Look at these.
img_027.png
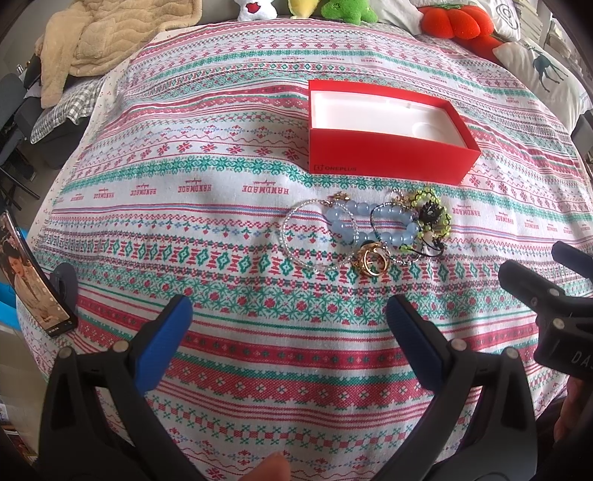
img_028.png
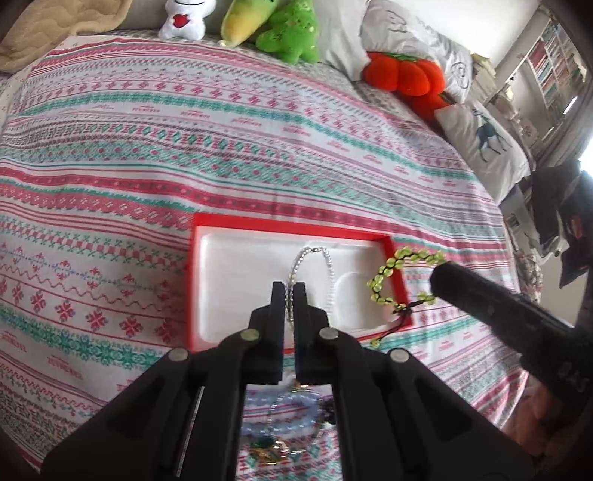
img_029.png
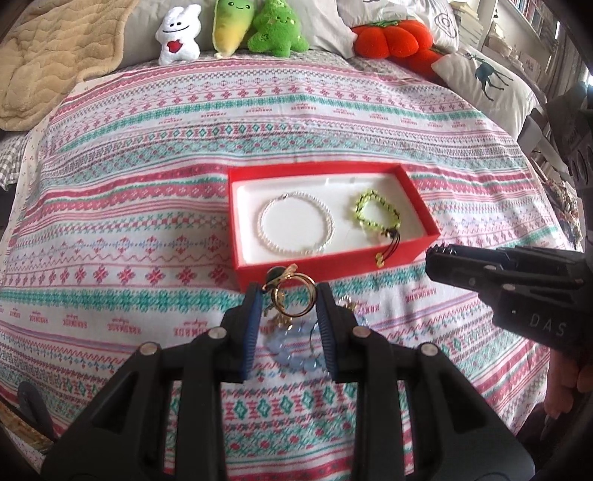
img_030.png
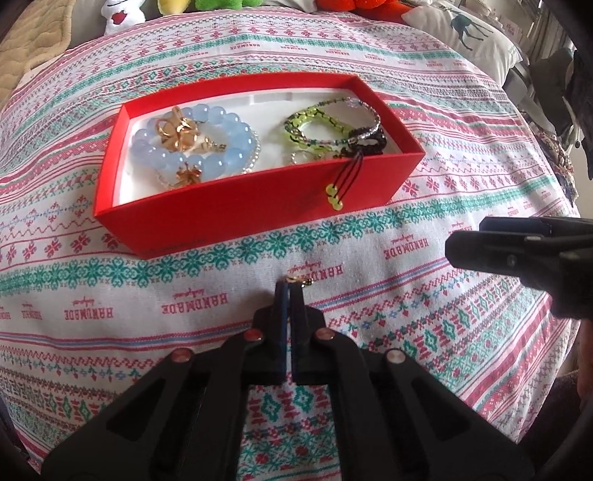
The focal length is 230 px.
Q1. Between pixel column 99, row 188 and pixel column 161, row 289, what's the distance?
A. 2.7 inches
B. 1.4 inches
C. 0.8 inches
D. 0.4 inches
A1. A. 2.7 inches

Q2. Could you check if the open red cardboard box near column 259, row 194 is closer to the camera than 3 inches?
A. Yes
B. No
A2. B. No

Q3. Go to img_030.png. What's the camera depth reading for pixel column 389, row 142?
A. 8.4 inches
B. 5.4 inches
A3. B. 5.4 inches

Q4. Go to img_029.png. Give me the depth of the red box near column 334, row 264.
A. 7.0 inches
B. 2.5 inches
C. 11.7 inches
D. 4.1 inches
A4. A. 7.0 inches

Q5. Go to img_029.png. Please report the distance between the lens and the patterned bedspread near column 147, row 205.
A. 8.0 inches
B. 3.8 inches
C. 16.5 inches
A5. A. 8.0 inches

